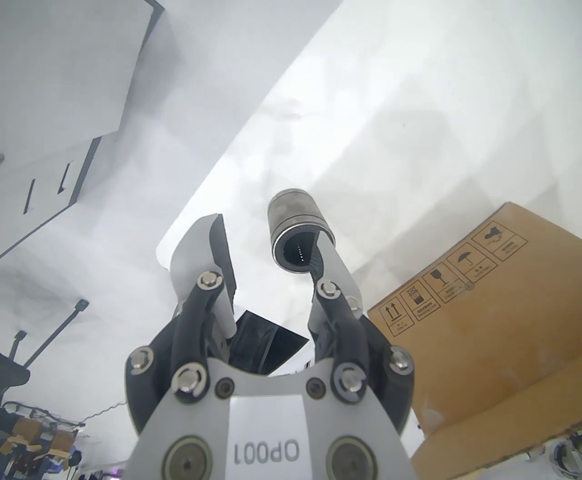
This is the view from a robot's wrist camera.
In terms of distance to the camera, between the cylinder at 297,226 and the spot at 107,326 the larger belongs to the spot at 107,326.
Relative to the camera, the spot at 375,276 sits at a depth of 30 cm.
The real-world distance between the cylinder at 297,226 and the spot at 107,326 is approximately 160 cm.
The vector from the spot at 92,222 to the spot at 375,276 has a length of 107 cm.
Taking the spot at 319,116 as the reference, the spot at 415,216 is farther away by 7 cm.
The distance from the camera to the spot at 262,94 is 67 cm.
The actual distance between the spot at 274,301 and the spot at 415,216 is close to 21 cm.
